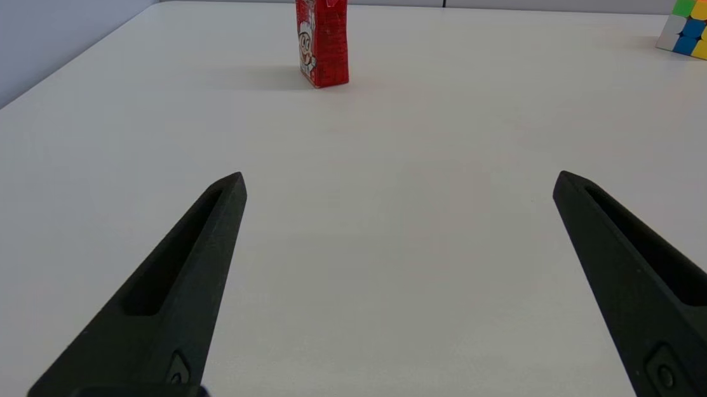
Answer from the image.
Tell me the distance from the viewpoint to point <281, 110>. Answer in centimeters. 34.9 cm.
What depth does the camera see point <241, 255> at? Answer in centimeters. 22.8 cm.
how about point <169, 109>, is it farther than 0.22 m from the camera Yes.
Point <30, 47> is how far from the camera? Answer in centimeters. 39.0 cm.
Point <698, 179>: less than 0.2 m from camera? No.
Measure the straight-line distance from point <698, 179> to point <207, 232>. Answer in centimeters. 33.0 cm.
